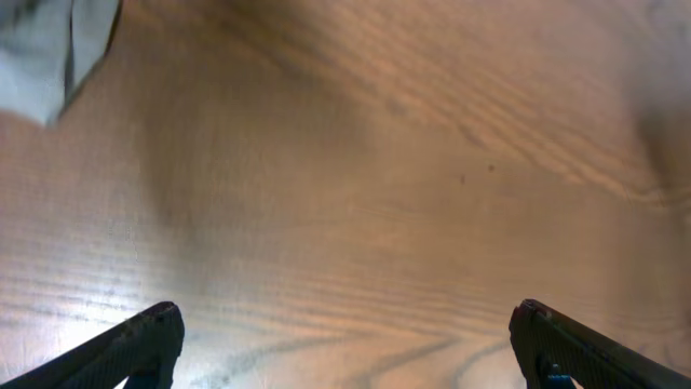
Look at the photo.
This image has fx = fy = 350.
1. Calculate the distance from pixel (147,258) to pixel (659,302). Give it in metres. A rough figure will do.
0.64
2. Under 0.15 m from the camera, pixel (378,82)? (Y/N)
N
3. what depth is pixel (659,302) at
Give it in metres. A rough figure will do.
0.49
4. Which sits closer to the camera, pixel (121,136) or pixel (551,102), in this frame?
pixel (121,136)
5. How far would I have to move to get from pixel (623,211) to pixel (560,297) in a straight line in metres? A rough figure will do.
0.16
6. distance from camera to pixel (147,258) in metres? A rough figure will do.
0.21
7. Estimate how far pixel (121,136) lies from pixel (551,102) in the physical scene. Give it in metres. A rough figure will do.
0.40
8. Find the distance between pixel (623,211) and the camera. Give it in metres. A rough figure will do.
0.44
